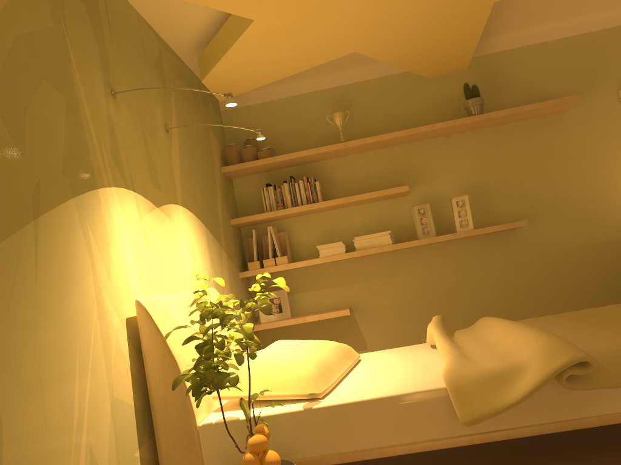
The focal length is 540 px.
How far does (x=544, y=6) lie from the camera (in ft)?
12.2

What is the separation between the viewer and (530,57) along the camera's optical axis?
4.11 metres

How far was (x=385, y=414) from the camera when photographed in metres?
1.95

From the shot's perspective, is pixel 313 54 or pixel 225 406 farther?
pixel 313 54

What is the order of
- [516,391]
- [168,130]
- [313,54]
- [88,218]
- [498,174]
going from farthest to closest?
[498,174] → [313,54] → [168,130] → [88,218] → [516,391]

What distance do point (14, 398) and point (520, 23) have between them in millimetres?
3943

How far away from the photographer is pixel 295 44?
9.91 feet

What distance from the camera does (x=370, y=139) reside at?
3910 millimetres

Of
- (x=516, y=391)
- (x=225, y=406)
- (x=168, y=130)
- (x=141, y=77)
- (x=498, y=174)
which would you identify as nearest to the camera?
(x=516, y=391)

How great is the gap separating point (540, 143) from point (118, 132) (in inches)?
122

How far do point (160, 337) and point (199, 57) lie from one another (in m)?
1.93

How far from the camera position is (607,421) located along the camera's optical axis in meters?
1.86

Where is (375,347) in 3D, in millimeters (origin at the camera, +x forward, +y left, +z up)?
(4112, -494, -879)

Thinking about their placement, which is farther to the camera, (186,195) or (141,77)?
(186,195)

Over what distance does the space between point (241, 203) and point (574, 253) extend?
2.56 m

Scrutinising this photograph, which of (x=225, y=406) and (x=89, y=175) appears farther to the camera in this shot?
(x=225, y=406)

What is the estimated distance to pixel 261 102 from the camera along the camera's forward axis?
4.33 m

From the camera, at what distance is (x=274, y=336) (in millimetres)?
4205

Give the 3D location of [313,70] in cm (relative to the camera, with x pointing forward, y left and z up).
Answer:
(412, -3, 124)

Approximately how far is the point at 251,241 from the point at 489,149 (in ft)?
6.43

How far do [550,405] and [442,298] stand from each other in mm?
2204

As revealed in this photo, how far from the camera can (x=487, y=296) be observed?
4.04m

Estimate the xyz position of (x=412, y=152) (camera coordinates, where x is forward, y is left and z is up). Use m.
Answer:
(4.17, -0.79, 0.62)
